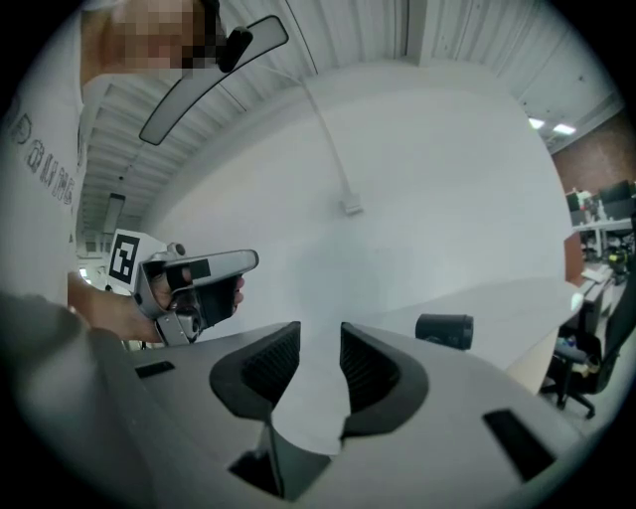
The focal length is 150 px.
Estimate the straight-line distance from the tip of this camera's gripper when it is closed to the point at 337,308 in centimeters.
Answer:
70.2

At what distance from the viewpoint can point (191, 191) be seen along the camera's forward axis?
1.130 meters

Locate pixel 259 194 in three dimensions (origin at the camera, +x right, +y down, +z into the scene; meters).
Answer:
(-0.379, -0.373, 0.890)

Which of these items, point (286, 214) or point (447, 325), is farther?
point (286, 214)

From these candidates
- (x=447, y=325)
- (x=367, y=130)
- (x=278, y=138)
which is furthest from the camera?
(x=278, y=138)

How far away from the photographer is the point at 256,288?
35.19 inches

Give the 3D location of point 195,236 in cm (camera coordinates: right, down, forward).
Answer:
(-107.4, -14.2, 108.4)

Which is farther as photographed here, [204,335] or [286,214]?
[204,335]

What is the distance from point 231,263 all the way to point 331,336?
594mm

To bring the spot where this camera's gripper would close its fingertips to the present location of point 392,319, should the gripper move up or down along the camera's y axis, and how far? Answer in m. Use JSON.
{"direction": "down", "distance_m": 0.245}

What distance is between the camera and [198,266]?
141 mm

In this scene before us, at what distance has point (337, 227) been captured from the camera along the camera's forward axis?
2.487 ft

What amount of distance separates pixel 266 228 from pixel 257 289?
0.389 meters

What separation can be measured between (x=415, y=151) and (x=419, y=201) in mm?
293

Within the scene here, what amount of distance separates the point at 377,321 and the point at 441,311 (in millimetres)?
283

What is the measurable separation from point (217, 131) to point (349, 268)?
5.726 ft

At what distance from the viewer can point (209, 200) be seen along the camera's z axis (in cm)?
103.7

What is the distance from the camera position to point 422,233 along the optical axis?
0.645 meters

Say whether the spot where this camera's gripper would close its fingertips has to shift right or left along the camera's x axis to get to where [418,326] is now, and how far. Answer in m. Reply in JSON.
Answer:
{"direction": "right", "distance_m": 0.216}

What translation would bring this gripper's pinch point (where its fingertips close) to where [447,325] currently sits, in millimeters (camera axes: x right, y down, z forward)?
(250, 85, 109)

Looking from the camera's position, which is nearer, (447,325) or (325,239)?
(447,325)

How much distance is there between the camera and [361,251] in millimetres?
726

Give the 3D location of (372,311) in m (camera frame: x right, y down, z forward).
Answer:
(0.269, 0.300, 0.707)

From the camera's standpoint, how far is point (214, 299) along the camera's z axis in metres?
0.178

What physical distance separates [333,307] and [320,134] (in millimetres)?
1017

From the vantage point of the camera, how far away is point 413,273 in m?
0.657

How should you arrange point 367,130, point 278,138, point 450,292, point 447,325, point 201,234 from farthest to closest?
point 201,234 → point 278,138 → point 367,130 → point 450,292 → point 447,325
